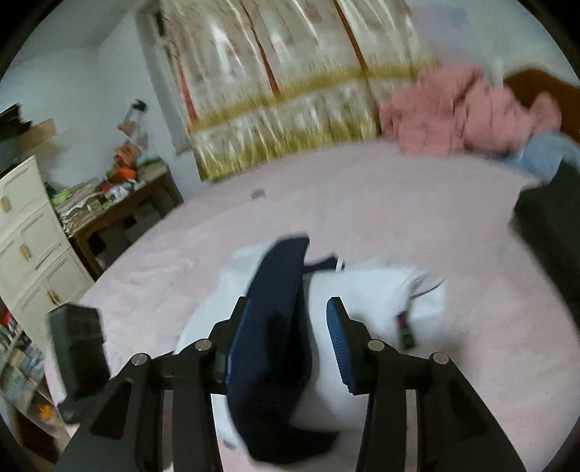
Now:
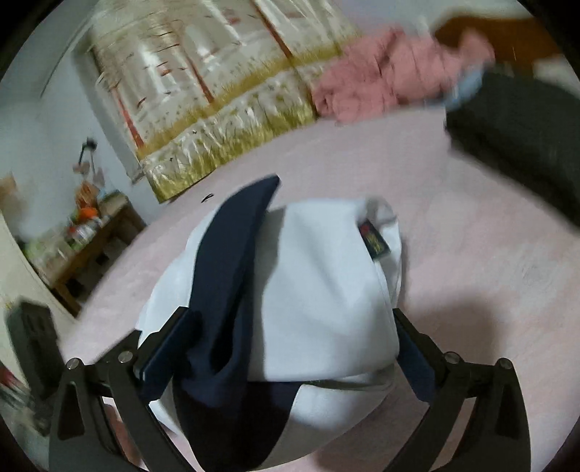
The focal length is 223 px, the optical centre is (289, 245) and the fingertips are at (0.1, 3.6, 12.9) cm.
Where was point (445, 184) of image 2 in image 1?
[497, 263]
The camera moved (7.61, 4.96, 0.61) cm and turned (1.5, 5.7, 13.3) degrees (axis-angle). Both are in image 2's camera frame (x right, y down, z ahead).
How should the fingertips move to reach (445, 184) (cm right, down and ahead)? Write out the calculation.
Same point in image 1: (497, 263)
Lens distortion: too large to triangulate
Depth by eye ≈ 22.3 cm
Right of the camera ≈ 19.6 cm
Down from the camera ≈ -7.6 cm
From the fingertips = (right, down, depth) − fingertips = (19.6, -7.6, 22.3) − (0.1, 3.6, 12.9) = (19.5, -11.2, 9.4) cm
Would the fingertips close on that exact spot? no
